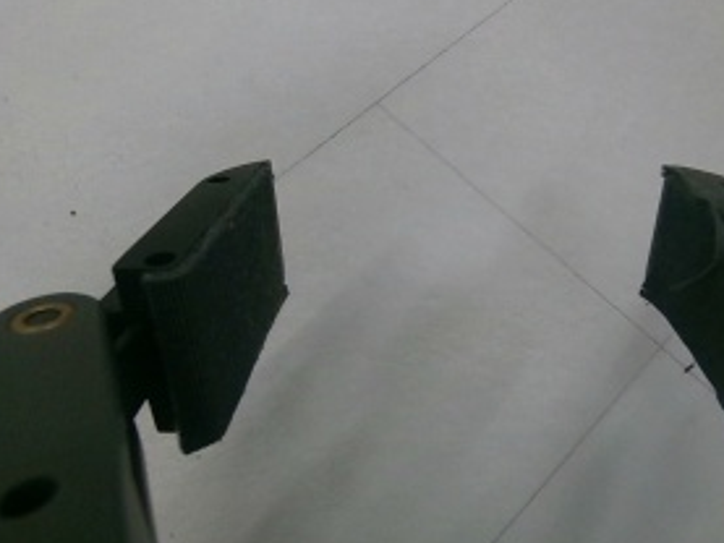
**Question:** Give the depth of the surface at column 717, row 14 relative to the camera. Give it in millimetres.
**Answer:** About 149 millimetres

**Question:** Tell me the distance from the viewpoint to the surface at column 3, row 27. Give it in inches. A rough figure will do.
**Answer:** About 7 inches

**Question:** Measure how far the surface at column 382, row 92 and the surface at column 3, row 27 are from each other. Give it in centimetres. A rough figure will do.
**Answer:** About 11 centimetres

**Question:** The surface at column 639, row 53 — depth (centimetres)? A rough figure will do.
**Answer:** About 15 centimetres

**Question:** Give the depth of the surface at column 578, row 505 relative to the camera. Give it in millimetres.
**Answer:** About 109 millimetres

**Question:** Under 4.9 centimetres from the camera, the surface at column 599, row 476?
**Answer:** No

